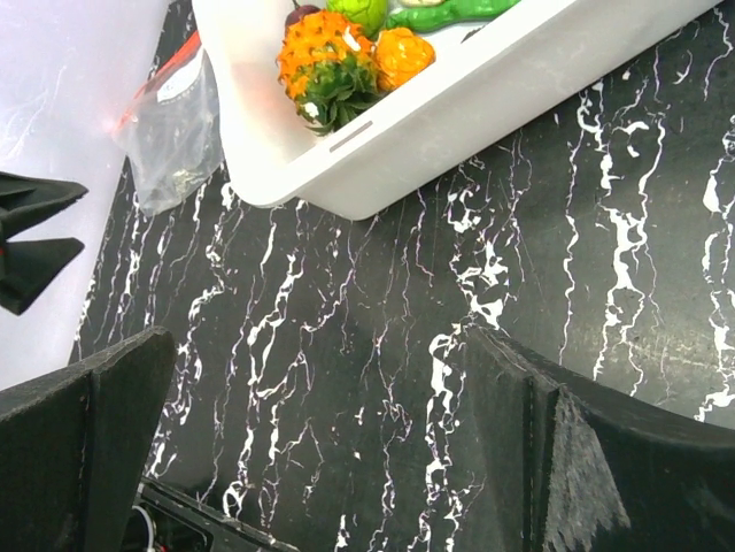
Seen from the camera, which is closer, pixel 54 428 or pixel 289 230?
pixel 54 428

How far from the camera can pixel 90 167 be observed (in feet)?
2.443

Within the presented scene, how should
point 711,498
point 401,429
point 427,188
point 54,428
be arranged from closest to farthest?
point 711,498
point 54,428
point 401,429
point 427,188

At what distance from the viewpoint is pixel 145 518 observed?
0.525 m

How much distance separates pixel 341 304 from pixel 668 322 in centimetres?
27.2

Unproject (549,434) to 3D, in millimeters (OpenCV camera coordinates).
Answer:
(34, 29, 94)

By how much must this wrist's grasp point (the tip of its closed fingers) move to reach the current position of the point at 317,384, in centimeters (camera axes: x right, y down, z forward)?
(-3.4, 8.7, 33.3)

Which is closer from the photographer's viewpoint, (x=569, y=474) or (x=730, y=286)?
(x=569, y=474)

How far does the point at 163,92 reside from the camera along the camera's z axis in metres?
0.742

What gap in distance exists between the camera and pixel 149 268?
2.173 ft

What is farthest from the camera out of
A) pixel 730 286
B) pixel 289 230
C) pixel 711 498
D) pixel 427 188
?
pixel 289 230

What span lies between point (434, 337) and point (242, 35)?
358 millimetres

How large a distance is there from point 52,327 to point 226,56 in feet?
1.672

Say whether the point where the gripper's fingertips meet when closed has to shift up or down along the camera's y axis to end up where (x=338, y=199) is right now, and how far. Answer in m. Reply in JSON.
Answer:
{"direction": "up", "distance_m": 0.086}

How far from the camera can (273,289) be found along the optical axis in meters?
0.541

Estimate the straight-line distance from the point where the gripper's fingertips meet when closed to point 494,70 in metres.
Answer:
0.271

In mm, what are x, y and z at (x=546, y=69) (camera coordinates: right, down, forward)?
(129, -149, 366)

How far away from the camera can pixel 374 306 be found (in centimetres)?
47.2

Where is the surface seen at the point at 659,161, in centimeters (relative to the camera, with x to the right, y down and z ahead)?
(21.8, -8.5, 38.1)

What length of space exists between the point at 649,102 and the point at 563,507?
0.398m

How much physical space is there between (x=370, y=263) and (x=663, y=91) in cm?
27.7

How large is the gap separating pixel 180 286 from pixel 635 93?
523mm

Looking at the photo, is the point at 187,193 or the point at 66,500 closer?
the point at 66,500

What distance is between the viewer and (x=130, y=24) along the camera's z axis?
2.562 feet

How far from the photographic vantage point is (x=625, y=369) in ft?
1.172

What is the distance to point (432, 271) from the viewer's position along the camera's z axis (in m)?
0.451

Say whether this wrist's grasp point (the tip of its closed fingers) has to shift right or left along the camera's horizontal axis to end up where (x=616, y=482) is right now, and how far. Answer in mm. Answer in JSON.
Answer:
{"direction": "right", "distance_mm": 51}
